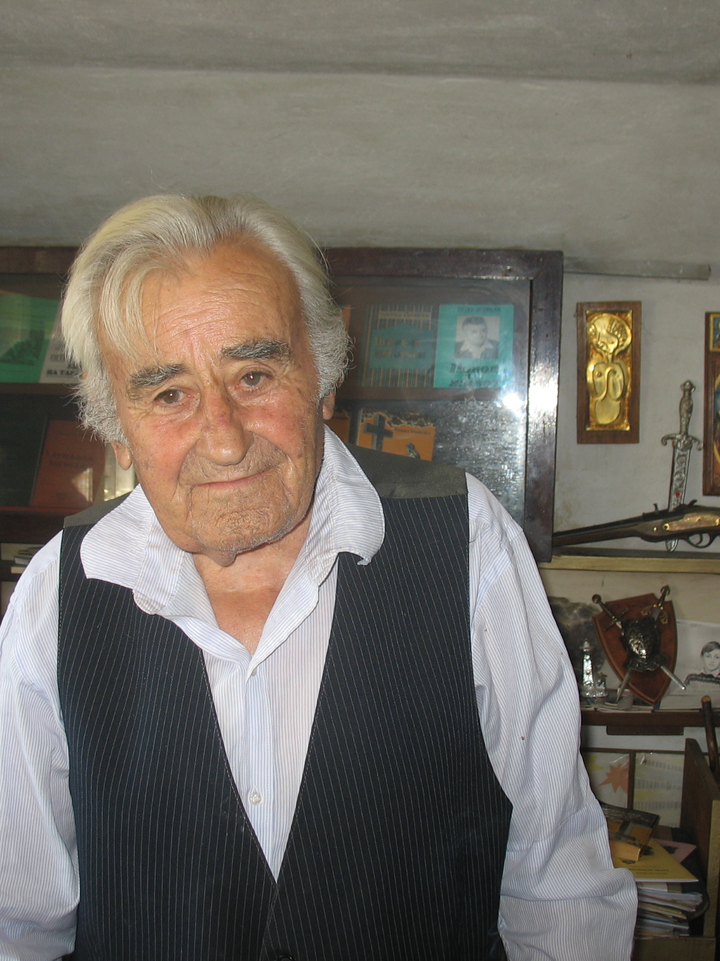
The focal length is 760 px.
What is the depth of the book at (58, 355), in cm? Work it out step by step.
Edge pixels: (59, 315), (42, 383)
Physical size ≈ 17.7 cm
Apparent size = sqrt((59 - 42)^2 + (383 - 315)^2) = 70 px
Depth = focal length * physical size / apparent size = 760 * 17.7 / 70 = 192.2 cm
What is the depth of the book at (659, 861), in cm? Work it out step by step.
Edge pixels: (613, 857), (695, 880)
Physical size ≈ 18.7 cm
Apparent size = sqrt((695 - 613)^2 + (880 - 857)^2) = 85 px
Depth = focal length * physical size / apparent size = 760 * 18.7 / 85 = 167.2 cm
